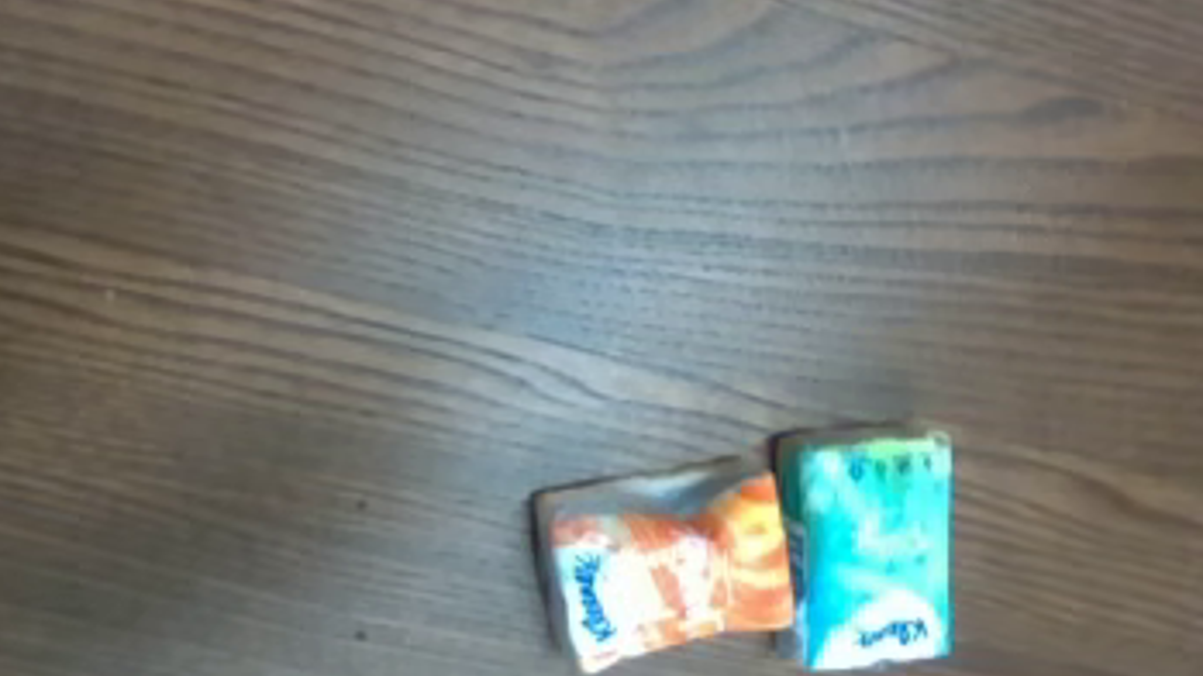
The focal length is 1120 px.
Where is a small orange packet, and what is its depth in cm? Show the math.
Location: (663, 543)
Edge pixels: (547, 586), (784, 539)
Span in pixels = √((784 - 547)² + (586 - 539)²) = 242 px
Real span ≈ 7.4 cm
Distance from the camera = focal length × real span / span in pixels = 1120 × 7.4 / 242 = 34.2 cm
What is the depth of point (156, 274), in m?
0.339
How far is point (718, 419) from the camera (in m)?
0.370
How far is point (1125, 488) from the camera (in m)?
0.396
